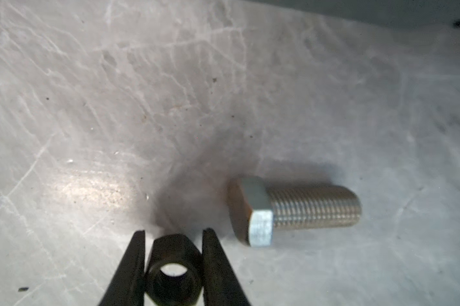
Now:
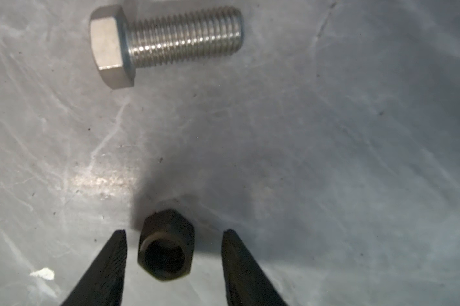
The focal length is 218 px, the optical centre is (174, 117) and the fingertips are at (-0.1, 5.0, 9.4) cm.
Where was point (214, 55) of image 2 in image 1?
[336, 227]
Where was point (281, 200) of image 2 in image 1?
out of view
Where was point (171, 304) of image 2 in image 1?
out of view
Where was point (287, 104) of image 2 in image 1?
[368, 254]
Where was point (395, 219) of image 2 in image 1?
out of view
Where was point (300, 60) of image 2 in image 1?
[386, 224]
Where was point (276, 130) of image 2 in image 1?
[355, 272]
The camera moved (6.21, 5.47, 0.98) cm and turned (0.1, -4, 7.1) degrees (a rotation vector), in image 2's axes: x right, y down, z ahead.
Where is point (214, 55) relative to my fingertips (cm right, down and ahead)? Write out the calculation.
Same point in image 1: (336, 227)
Lens distortion: small, but non-square pixels can throw off triangulation
Depth ≈ 7.7 cm
Right of the camera ≈ 1.4 cm
Down from the camera ≈ -2.0 cm
Offset = (right, down, depth) - fingertips = (1.4, -2.0, 7.7) - (-0.1, 5.0, 9.4) = (1.5, -7.0, -1.7) cm
Between the fingers? no
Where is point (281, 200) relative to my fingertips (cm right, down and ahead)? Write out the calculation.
Same point in image 1: out of view, so can't triangulate
Depth ≈ 9.6 cm
Right of the camera ≈ 4.7 cm
Down from the camera ≈ 3.5 cm
Offset = (right, down, depth) - fingertips = (4.7, 3.5, 9.6) - (-0.1, 5.0, 9.4) = (4.8, -1.5, 0.2) cm
Between the fingers? maybe
